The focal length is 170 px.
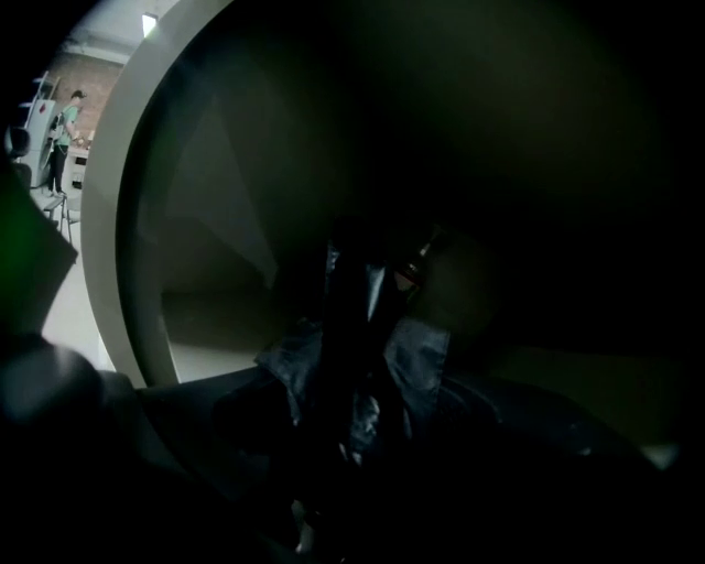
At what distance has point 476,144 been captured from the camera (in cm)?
9.9

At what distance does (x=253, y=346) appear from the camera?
0.413 feet

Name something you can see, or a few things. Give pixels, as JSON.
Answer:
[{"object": "umbrella", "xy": [410, 355]}]

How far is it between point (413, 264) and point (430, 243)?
0.05 metres

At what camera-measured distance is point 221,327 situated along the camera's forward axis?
11.5cm

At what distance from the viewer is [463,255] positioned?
0.896 feet

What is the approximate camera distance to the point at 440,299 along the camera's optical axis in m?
0.29

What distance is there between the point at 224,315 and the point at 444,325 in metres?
0.35

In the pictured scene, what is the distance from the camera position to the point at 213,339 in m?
0.10

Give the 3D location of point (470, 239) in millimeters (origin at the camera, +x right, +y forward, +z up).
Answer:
(218, 262, 73)

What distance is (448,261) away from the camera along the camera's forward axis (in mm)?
285

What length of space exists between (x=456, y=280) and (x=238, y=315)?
0.34 meters

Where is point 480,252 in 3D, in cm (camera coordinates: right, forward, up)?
(23.9, 26.0, 5.0)

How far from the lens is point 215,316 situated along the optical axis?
4.55 inches
